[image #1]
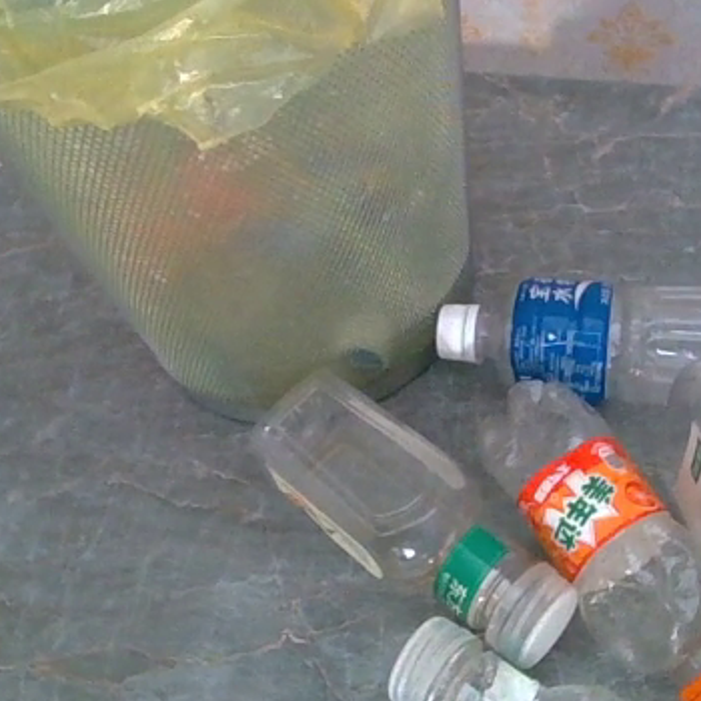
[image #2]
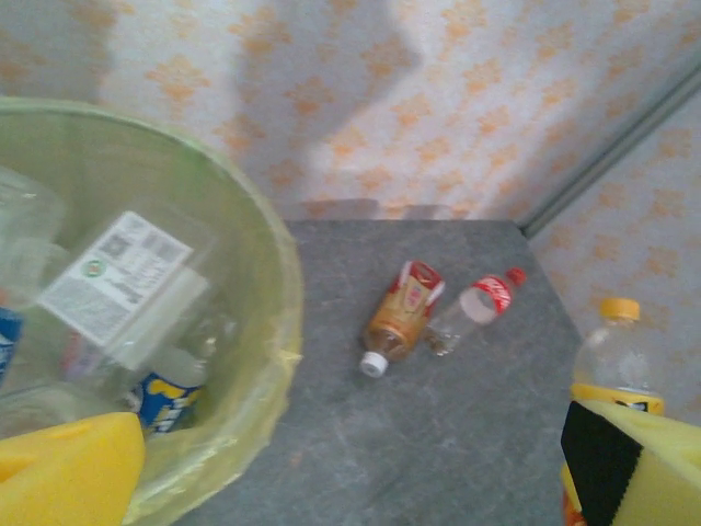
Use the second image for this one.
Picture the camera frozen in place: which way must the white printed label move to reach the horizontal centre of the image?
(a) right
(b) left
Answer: a
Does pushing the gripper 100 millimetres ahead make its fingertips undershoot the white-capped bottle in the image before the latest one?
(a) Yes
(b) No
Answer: a
